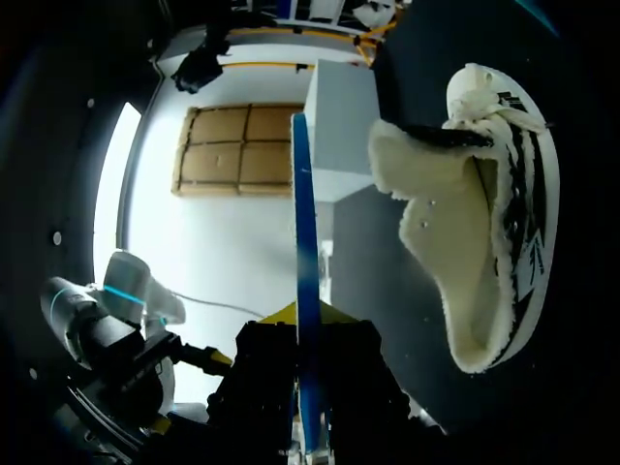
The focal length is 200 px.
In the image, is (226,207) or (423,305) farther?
(226,207)

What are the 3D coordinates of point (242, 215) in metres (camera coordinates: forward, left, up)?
(1.534, 0.521, 0.111)

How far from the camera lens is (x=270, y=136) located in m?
1.464

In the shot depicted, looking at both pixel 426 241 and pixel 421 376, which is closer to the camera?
pixel 426 241

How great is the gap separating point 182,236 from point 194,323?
749mm

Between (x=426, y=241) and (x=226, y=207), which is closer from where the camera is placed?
(x=426, y=241)

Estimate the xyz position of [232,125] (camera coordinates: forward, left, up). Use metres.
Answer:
(1.446, 0.630, 0.855)

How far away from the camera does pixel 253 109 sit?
4.803 ft

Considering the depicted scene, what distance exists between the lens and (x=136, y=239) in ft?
4.513

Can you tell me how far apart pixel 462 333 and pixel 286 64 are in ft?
5.223

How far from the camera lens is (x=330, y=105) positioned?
0.356 m

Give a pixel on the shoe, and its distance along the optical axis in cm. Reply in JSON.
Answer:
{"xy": [455, 222], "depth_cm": 12.9}

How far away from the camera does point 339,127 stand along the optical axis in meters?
0.358

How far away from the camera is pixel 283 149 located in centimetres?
146.4

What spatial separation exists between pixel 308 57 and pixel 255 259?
2026mm

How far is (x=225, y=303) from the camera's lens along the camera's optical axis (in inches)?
58.80

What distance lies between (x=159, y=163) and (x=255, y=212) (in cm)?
107.2

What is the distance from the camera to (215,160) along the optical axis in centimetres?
142.8
